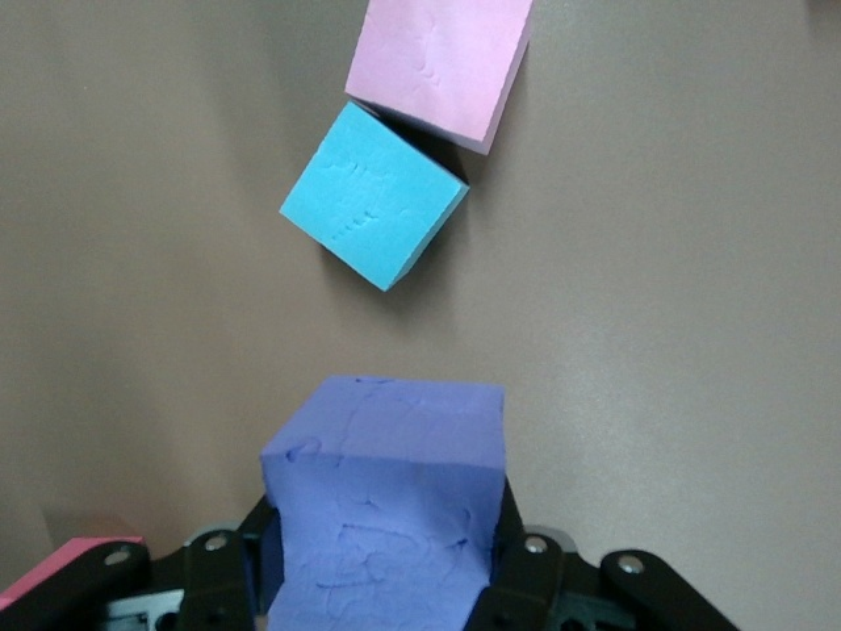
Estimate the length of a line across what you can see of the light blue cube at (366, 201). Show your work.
Physical size ≈ 5.8 cm
Edge pixels: (330, 252), (409, 145)
Size in the image = √((409 - 330)² + (252 - 145)²) = 133 px
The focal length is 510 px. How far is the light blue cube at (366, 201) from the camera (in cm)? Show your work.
Depth = focal length · physical size / size in the image = 510 · 5.8 / 133 = 22.2 cm
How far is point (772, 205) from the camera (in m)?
0.254
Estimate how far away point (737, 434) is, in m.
0.283
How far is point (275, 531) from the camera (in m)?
0.129
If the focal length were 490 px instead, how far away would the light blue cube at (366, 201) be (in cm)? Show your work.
Depth = focal length · physical size / size in the image = 490 · 5.8 / 133 = 21.4 cm
